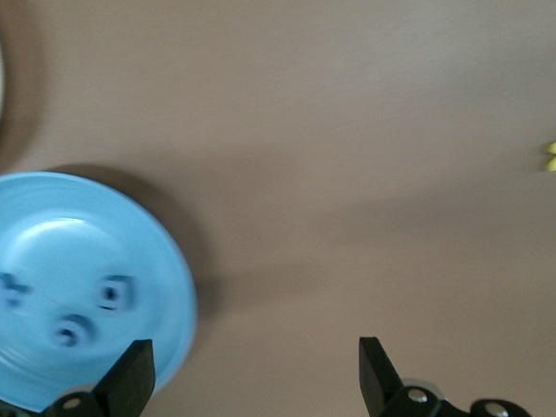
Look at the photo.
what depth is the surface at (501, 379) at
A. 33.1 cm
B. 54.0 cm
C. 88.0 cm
A.
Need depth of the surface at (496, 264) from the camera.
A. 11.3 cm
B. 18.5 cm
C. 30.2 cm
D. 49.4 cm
C.
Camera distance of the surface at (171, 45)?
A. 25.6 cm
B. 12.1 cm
A.
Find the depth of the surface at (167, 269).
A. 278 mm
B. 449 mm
A.
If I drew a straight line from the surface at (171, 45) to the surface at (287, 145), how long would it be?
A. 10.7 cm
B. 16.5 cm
A.
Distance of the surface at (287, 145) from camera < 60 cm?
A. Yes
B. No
A.
